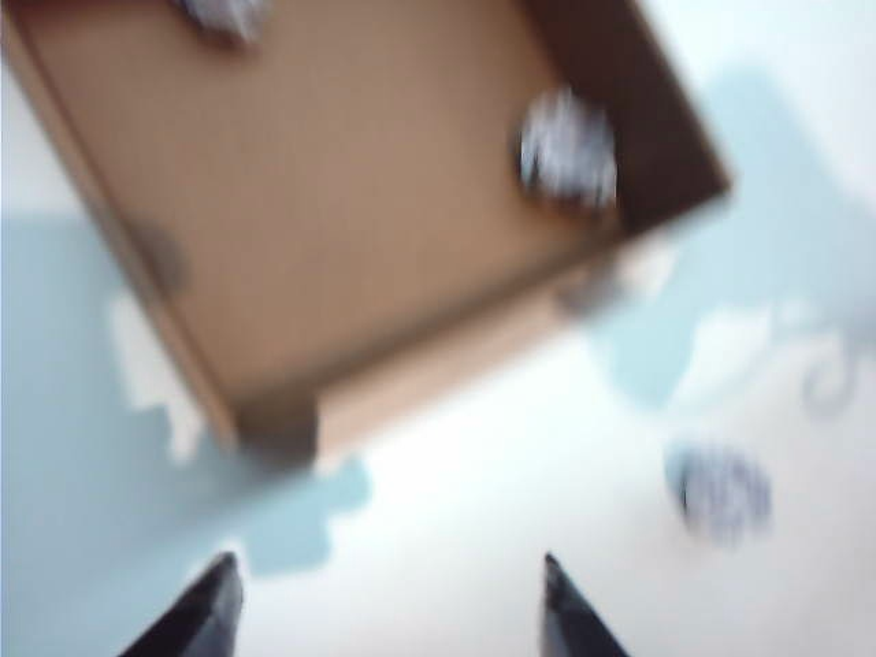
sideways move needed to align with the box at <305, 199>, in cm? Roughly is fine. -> Left 5 cm
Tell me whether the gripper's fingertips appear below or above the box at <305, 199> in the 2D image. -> Below
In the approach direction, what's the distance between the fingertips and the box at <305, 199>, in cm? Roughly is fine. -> Approximately 17 cm
